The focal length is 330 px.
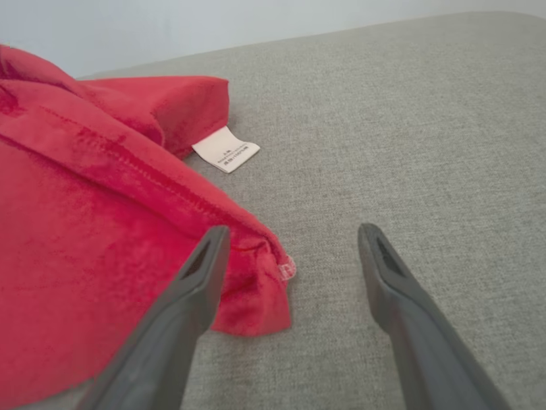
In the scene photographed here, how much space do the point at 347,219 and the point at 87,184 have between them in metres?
0.114

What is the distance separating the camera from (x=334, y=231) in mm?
142

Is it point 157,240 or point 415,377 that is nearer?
point 415,377

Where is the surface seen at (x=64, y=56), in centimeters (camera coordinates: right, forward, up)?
(-32.8, 54.7, 23.5)

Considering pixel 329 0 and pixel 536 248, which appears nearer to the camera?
pixel 536 248

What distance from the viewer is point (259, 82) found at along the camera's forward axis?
10.21 inches

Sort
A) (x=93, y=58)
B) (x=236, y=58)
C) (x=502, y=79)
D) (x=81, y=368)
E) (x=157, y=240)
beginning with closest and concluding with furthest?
1. (x=81, y=368)
2. (x=157, y=240)
3. (x=502, y=79)
4. (x=236, y=58)
5. (x=93, y=58)

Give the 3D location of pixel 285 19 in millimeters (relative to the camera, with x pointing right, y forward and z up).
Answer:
(20, 502, 281)

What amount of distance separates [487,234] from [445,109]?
98mm

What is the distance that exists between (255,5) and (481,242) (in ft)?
1.618

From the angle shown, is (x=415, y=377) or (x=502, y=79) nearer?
(x=415, y=377)

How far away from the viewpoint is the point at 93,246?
133 millimetres

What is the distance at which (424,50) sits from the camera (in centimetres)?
26.2

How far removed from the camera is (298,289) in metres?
0.128

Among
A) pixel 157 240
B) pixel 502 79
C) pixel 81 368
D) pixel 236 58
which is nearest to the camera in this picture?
pixel 81 368

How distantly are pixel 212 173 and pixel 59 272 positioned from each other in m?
0.086

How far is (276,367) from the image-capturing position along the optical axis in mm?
110

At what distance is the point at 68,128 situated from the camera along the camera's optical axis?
0.143m

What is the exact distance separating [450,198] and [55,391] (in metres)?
0.180

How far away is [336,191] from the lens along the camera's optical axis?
15.8 cm

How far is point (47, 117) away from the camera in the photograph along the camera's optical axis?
147 mm

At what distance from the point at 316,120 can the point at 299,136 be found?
2.0 cm

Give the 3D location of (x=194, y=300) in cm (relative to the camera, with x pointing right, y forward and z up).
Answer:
(-1.9, 8.1, -2.4)
